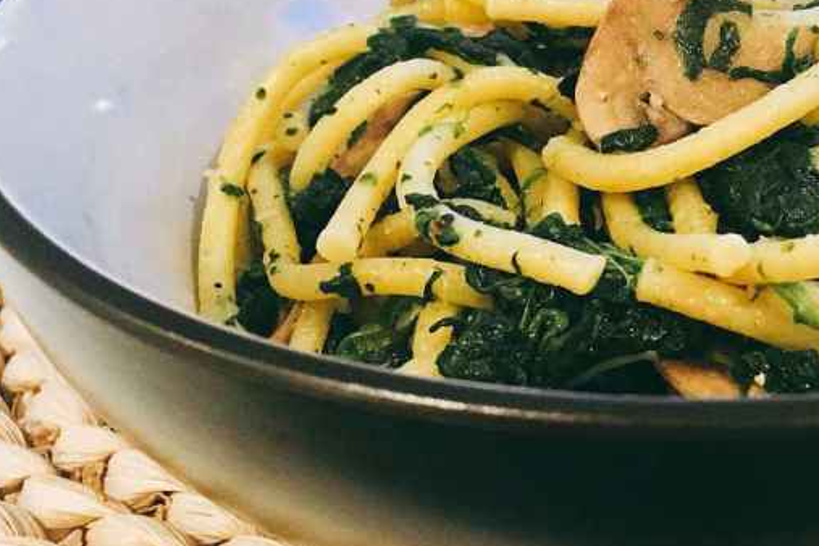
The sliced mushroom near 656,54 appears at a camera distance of 0.26 m.
